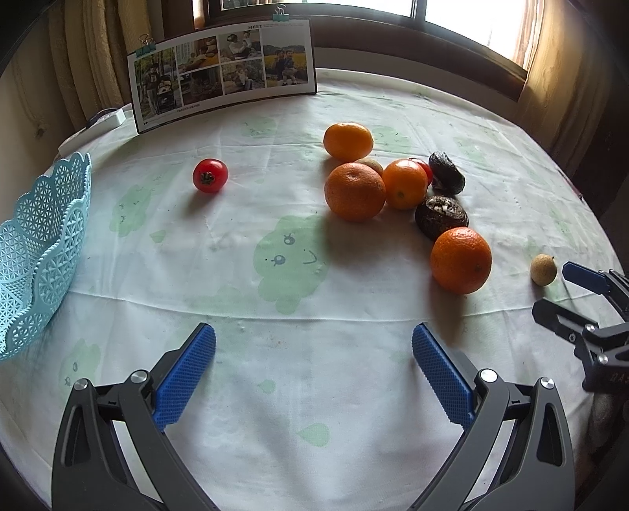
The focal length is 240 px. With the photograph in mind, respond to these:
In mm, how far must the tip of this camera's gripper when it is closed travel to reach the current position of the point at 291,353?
25

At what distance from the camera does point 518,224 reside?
6.75 inches

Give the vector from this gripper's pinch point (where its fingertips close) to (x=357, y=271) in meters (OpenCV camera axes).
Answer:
(0.026, -0.027, 0.007)

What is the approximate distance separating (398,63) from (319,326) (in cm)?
80.7

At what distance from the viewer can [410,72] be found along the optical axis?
1.811 ft

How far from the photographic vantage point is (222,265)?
0.14 metres

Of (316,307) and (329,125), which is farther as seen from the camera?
(329,125)

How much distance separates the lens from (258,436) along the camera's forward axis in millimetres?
85

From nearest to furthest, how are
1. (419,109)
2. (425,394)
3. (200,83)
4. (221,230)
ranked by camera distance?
(425,394) → (221,230) → (200,83) → (419,109)

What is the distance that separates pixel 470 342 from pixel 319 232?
117 mm

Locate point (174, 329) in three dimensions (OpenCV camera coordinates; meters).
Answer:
(-0.075, 0.040, 0.112)

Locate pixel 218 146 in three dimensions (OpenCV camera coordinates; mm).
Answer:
(-97, -114, 218)

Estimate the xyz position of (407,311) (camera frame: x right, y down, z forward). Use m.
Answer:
(0.053, 0.030, 0.124)

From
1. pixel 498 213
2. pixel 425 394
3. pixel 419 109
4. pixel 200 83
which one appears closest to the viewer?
pixel 425 394

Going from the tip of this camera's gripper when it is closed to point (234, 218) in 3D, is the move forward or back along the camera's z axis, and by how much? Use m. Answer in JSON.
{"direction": "forward", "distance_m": 0.028}

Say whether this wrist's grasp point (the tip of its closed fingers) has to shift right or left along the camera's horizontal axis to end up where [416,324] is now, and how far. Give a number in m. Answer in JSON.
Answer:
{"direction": "right", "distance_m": 0.057}

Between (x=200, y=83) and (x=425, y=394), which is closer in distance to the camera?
(x=425, y=394)

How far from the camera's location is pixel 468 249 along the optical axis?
110 millimetres

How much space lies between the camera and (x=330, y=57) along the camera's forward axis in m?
0.54

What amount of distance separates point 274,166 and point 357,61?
0.64 meters

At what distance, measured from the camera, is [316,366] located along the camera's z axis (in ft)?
0.35

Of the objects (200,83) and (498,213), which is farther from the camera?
(200,83)

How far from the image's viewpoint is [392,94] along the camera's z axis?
35.1 cm

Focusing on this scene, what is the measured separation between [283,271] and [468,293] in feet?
0.36

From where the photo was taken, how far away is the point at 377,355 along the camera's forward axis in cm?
11.0

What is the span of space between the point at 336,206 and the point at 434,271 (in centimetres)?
7.1

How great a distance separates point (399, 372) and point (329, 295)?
5.5 centimetres
